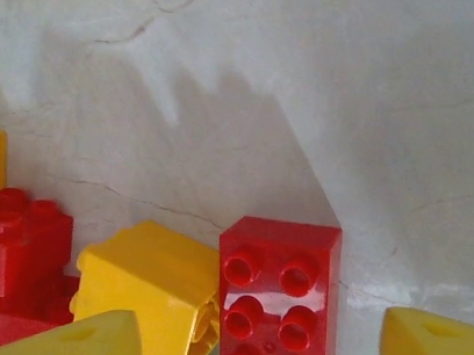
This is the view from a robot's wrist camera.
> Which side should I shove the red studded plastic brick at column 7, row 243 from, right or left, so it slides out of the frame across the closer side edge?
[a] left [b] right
b
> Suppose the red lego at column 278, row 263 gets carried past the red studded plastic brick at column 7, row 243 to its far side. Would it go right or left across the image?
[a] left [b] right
a
